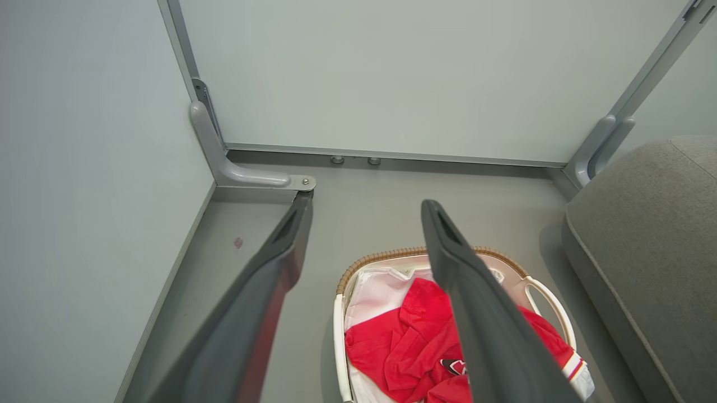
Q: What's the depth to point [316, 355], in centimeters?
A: That's 43.7 cm.
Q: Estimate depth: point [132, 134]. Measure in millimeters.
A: 325 mm from the camera.
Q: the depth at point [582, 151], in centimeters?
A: 72.0 cm or so.
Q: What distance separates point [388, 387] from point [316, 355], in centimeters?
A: Estimated: 14.1 cm.
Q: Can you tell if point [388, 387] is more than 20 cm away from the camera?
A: yep
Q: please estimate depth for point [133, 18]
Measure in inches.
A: About 12.1 in.
